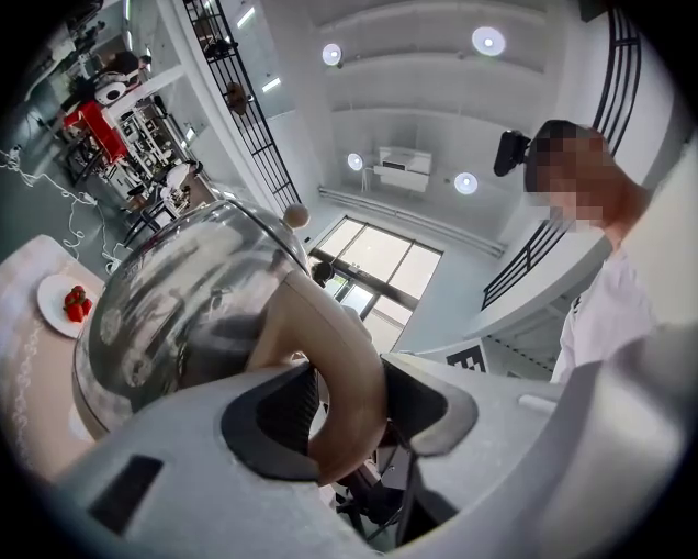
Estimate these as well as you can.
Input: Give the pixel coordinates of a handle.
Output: (338, 360)
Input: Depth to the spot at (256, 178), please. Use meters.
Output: 3.18 m
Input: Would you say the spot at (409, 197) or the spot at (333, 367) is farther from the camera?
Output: The spot at (409, 197)
